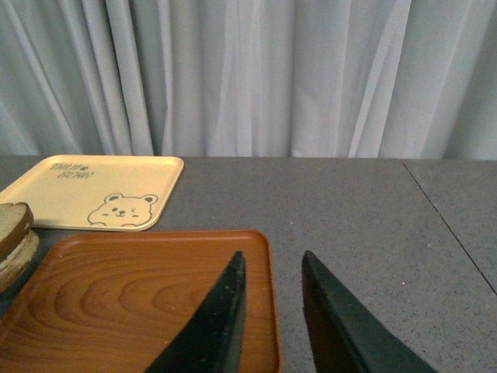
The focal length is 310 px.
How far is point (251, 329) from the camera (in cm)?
33.7
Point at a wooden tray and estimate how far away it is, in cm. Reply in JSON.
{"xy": [104, 303], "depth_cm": 36.7}
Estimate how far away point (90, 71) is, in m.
0.577
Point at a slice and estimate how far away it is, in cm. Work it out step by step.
Pixel: (18, 260)
Edge pixels: (9, 255), (25, 269)
Size in the image = sqrt((25 - 9)^2 + (269 - 255)^2) = 21 px
Physical size: about 2.4 cm
Depth = focal length * physical size / size in the image = 310 * 2.4 / 21 = 35.4 cm
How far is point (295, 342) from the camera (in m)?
0.326
